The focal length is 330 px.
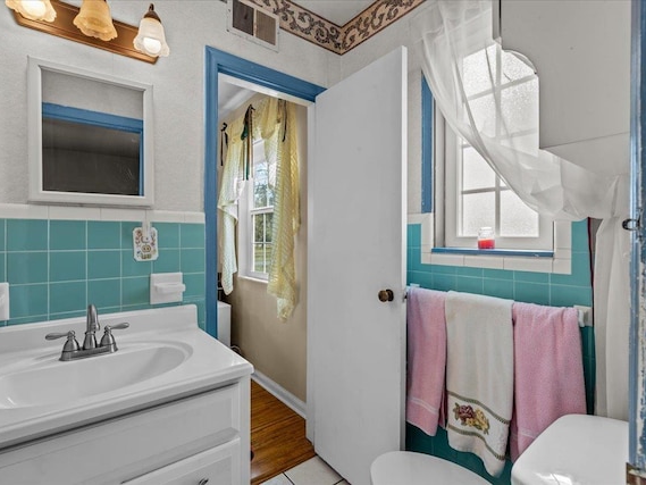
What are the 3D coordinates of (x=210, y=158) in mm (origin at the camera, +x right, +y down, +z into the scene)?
(-502, -374, 1461)

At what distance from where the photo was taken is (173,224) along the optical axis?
1.37m

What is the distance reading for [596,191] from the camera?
0.95 m

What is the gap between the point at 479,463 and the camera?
1.35 meters

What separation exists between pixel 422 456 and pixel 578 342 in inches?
27.4

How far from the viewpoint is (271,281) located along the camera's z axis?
2.34 meters

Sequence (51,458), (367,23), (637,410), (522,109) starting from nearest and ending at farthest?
(637,410), (51,458), (522,109), (367,23)

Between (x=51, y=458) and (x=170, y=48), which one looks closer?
(x=51, y=458)

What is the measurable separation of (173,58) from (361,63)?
100cm

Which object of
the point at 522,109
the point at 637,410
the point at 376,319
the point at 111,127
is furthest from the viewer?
the point at 376,319

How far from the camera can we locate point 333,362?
1.76m

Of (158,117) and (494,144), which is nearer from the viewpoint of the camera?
(494,144)

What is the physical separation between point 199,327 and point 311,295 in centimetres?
70

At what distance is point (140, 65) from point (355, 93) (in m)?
0.93

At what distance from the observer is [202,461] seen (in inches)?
36.0

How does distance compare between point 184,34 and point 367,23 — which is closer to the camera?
point 184,34

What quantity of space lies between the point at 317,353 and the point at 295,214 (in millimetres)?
919

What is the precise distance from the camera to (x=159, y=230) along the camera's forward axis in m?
1.34

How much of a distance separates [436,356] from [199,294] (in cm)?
104

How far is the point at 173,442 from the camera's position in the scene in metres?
0.87

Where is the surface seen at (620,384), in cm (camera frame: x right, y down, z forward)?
(83, 40, 95)

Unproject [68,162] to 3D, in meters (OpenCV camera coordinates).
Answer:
(-0.91, -0.28, 1.16)

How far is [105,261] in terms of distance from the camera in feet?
4.02
